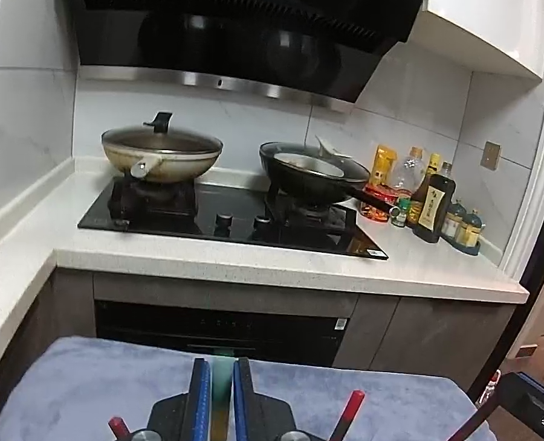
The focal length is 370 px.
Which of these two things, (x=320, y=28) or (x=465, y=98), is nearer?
(x=320, y=28)

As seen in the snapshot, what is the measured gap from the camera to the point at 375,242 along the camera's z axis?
1.05 metres

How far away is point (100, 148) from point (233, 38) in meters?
0.57

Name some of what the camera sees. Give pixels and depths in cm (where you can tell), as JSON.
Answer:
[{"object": "long green chopstick", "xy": [220, 423]}, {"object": "soft blue cloth", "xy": [75, 399], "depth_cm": 38.8}]

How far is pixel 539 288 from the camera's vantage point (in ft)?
3.37

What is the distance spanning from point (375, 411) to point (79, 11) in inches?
45.47

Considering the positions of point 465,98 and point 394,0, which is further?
point 465,98

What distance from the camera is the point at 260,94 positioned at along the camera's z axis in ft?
3.80

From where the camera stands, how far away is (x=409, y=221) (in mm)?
1272

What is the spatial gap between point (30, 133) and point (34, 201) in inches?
6.93

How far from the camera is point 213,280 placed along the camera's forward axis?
73.8cm

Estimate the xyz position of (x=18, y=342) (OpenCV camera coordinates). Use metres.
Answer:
(-0.408, 0.189, 0.475)

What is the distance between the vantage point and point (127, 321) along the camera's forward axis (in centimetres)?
74.8

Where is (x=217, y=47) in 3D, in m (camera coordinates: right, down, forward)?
(-0.143, -0.515, 1.009)

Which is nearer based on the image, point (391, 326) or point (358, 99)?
point (391, 326)

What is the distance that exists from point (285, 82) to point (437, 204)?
0.62m

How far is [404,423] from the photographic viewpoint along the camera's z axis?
45.8 cm

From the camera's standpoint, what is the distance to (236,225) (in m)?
0.93
